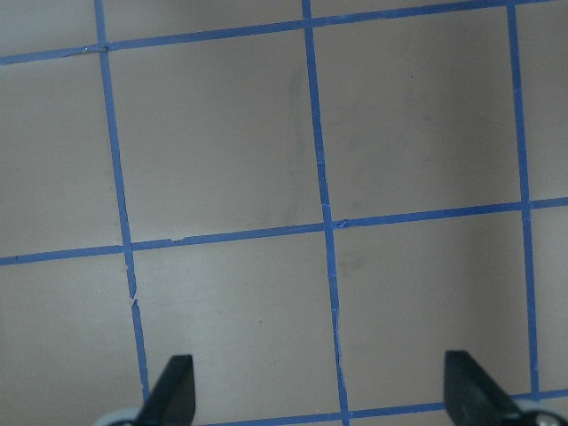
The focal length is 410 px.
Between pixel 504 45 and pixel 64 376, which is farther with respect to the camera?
pixel 64 376

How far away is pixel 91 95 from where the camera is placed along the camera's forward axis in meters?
0.484

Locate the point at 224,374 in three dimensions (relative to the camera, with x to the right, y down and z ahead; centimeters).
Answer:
(-7.4, 19.7, 50.8)

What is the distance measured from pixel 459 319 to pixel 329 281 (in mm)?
164

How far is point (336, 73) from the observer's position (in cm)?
47.9

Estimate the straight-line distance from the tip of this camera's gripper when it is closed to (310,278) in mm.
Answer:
339

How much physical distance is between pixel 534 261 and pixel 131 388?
516 millimetres

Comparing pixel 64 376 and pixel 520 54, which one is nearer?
pixel 520 54

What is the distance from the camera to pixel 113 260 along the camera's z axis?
0.499 metres

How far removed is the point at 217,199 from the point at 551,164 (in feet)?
1.301

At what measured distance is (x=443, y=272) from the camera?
0.496 meters

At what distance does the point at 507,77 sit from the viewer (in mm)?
477

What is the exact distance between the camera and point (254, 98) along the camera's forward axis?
0.482 metres

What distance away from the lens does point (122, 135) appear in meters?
0.487

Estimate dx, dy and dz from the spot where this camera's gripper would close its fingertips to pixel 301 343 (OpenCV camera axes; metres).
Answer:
(0.007, 0.101, 0.344)

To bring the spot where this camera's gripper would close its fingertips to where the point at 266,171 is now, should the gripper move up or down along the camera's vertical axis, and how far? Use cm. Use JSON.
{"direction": "up", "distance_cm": 10.9}

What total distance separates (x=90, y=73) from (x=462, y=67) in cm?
43.4

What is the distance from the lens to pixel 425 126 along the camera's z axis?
482 millimetres

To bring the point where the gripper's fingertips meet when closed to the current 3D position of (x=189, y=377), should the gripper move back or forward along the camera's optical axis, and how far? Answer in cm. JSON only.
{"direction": "back", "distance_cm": 2.1}

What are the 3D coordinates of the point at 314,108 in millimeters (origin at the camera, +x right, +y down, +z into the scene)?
(34, -124, 482)

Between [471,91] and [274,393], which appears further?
[274,393]

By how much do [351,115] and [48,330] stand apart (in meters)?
0.452

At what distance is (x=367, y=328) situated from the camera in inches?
19.76

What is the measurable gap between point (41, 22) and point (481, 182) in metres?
0.549

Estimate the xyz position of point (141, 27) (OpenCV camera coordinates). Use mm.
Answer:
(-167, -218, 477)
